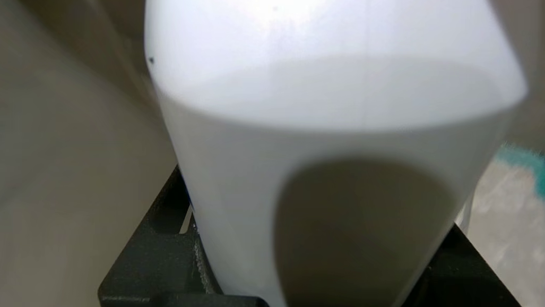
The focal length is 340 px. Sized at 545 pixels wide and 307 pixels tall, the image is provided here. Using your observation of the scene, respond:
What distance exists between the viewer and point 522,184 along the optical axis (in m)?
0.350

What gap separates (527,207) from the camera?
13.23 inches

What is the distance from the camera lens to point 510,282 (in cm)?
29.7

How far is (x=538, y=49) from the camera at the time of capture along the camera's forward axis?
259 mm

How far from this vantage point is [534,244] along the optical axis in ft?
1.032

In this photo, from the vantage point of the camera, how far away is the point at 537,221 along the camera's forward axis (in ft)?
1.071
